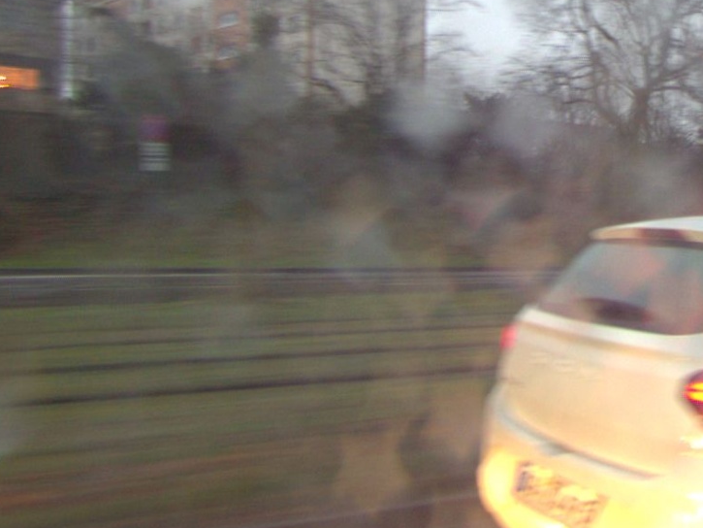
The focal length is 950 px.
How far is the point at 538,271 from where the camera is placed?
8.59ft

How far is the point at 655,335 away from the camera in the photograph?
2486 millimetres

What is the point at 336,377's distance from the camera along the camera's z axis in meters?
7.96

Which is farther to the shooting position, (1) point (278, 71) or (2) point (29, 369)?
(1) point (278, 71)

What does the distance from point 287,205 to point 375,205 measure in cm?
251

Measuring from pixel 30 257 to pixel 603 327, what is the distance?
22782 millimetres

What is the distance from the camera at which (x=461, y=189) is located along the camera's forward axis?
30069 millimetres

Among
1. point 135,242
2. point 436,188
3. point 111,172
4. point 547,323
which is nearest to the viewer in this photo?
point 547,323

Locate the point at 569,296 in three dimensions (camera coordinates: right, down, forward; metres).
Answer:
(0.58, 0.09, 2.49)

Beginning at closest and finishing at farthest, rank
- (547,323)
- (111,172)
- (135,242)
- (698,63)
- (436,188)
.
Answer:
1. (547,323)
2. (135,242)
3. (111,172)
4. (436,188)
5. (698,63)

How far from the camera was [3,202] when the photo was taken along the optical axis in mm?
26098

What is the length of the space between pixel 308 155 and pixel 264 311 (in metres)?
17.0

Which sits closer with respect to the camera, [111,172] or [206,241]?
[206,241]

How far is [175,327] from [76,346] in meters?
1.62

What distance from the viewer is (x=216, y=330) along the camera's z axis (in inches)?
439

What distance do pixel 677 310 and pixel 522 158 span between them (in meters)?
29.0

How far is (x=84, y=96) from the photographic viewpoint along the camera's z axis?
28.9 meters

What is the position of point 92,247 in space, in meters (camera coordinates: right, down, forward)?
(-6.03, -0.40, 24.94)

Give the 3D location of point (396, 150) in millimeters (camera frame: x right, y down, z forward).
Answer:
(1488, -3529, 31244)

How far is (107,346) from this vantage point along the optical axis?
32.7 ft

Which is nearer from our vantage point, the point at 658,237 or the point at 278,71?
the point at 658,237

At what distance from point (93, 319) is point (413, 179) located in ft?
61.1

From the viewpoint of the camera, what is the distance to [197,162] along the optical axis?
94.4 feet
